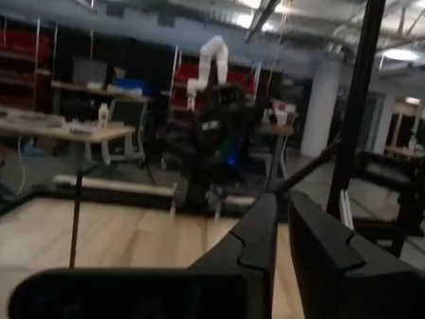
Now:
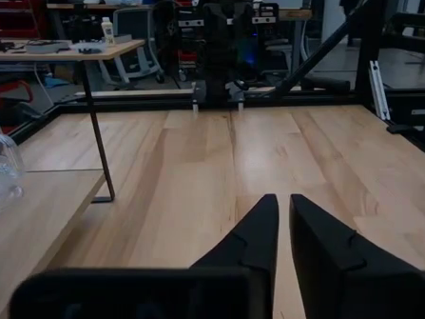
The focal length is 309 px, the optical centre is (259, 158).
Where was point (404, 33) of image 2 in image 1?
[369, 169]
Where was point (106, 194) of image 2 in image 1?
hidden
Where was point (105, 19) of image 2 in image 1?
[103, 105]
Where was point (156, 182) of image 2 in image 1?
hidden
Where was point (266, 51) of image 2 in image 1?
[248, 157]
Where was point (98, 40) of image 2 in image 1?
[91, 122]
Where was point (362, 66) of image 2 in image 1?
[334, 193]
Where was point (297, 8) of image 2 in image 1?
[281, 124]
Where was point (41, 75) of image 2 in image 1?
[22, 144]
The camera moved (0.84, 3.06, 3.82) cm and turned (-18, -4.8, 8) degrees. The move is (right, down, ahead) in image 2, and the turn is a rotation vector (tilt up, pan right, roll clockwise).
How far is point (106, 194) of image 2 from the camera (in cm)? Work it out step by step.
In image 1: hidden, so can't triangulate
Estimated depth ≈ 41.3 cm
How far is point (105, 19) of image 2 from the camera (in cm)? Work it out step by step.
In image 1: (103, 105)
Lens distortion: small
Corrected for the turn = (103, 105) rotated by (18, 4.8, -8) degrees = (108, 24)
Parallax in y = 24 - 19 = 5 px, too small to triangulate
Estimated depth ≈ 212.3 cm
